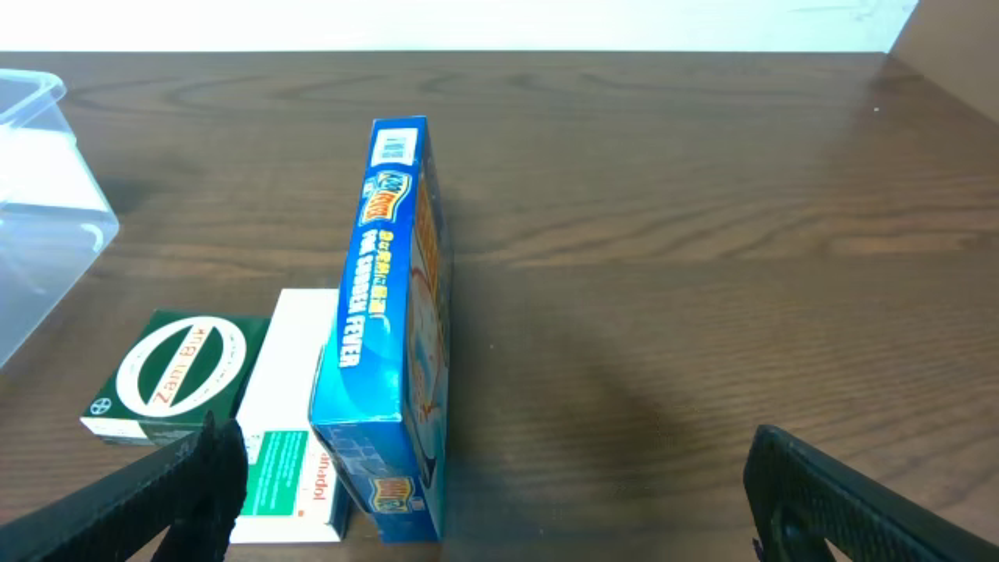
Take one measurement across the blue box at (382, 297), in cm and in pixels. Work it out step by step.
Actual span: about 17.8 cm
Endpoints: (374, 520), (390, 119)
Apparent span = sqrt((390 - 374)^2 + (520 - 119)^2) = 401 px
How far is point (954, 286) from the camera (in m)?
0.33
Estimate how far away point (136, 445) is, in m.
0.23
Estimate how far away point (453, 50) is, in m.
0.56
